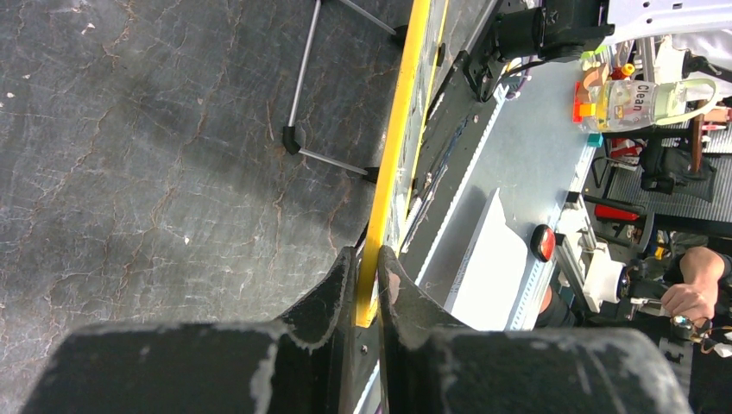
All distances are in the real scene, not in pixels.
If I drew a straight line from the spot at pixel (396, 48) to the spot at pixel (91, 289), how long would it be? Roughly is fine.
36 centimeters.

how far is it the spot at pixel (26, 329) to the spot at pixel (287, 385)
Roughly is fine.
28 centimeters.

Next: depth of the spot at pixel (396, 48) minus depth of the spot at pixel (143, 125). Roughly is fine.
16 centimeters.

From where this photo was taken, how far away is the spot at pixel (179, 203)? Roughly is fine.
28 centimeters.

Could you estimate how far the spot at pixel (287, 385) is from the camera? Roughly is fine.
4 centimeters.

